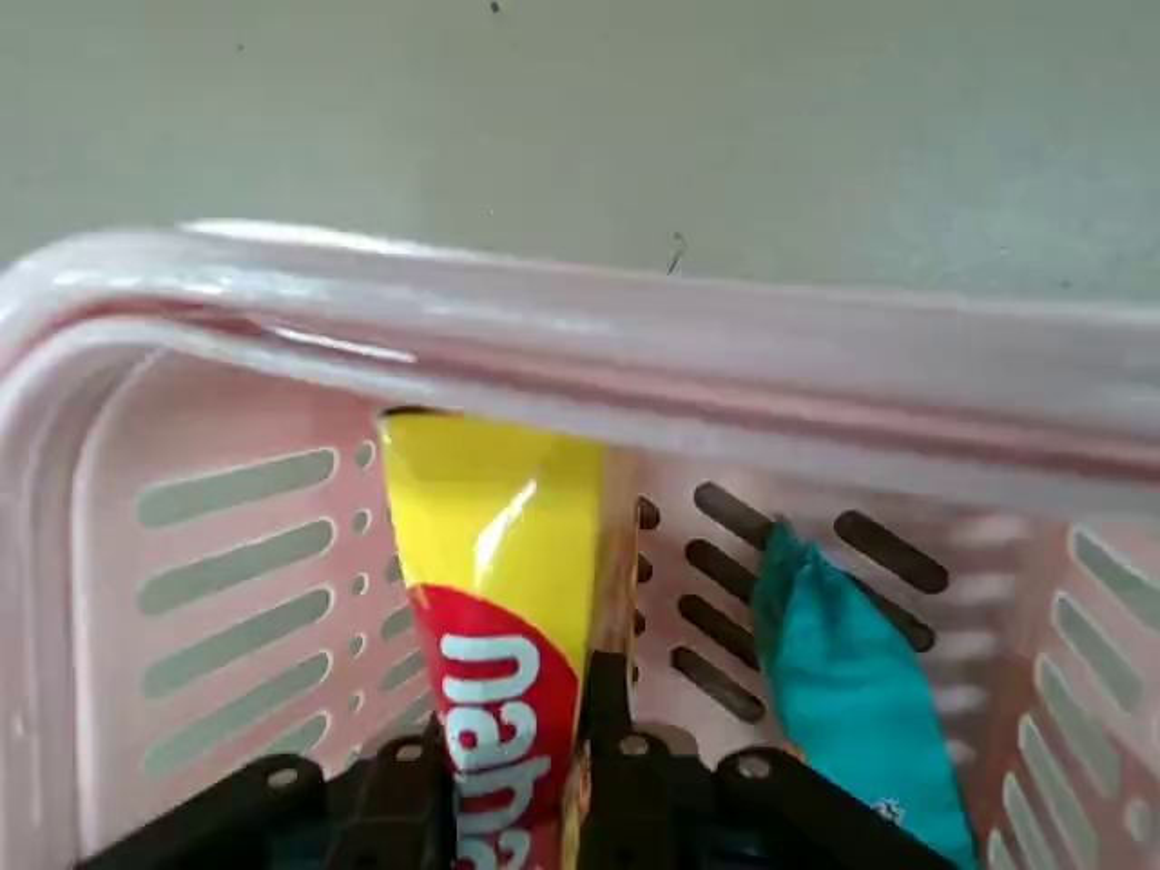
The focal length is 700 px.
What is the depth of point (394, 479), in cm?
10.0
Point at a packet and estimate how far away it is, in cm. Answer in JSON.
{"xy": [513, 517], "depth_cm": 9.8}
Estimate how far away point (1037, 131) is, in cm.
16.9
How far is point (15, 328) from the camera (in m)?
0.09
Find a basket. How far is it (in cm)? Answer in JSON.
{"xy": [203, 606], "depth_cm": 13.5}
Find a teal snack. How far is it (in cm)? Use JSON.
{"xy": [843, 675], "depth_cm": 16.2}
